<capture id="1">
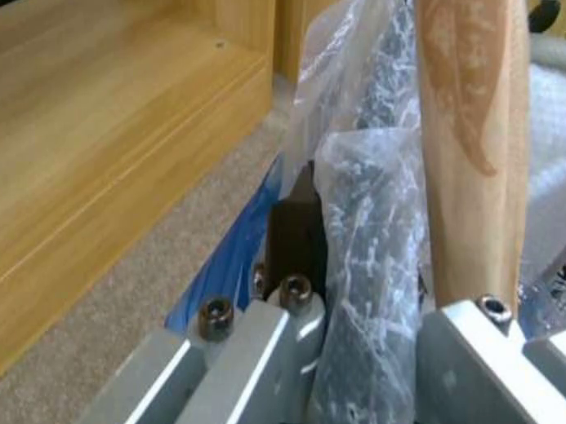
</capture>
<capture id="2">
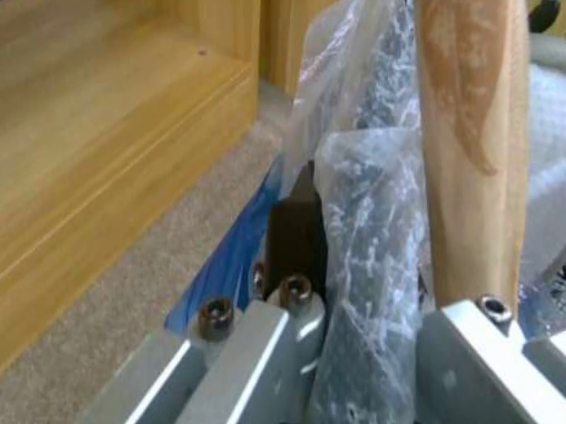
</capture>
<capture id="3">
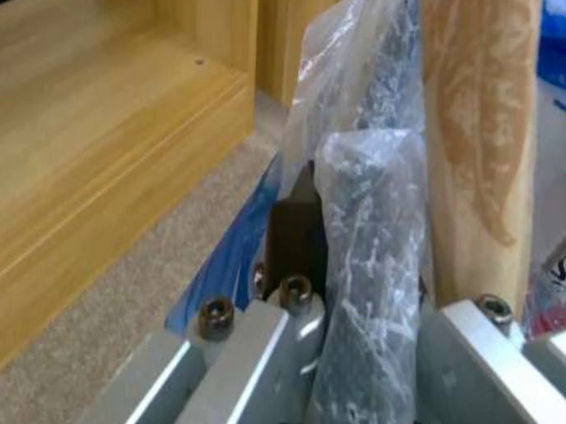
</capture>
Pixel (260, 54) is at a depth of 71.4 centimetres.
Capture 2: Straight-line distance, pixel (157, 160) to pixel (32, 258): 16.1 centimetres.
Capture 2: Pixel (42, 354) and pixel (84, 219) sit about 11.7 centimetres from each other.
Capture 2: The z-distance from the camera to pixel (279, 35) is 67.9 centimetres.
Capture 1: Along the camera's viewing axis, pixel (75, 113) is 52.1 centimetres out.
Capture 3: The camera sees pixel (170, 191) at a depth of 55.3 centimetres.
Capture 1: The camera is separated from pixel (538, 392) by 6.8 centimetres.
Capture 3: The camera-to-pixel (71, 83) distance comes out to 55.0 centimetres.
